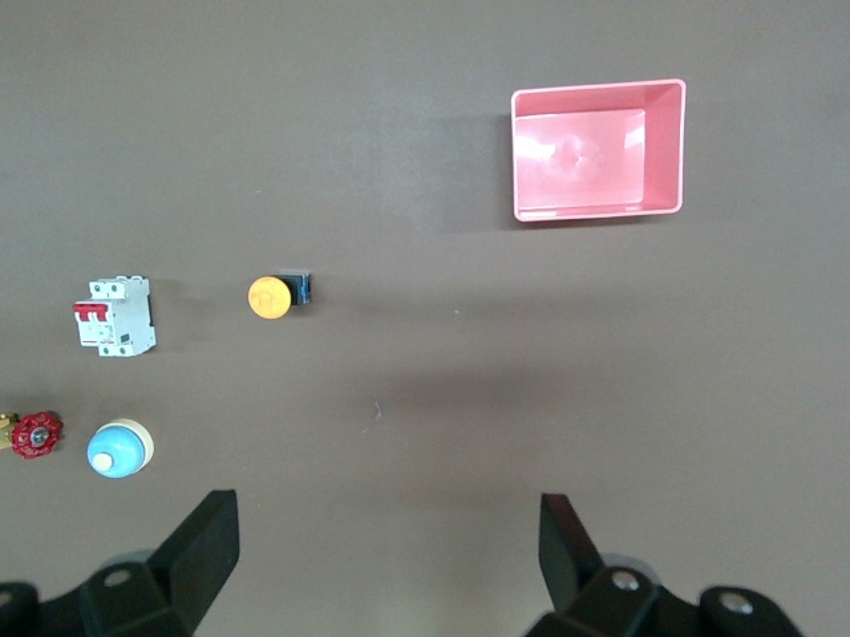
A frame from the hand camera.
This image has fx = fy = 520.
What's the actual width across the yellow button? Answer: 3.9 centimeters
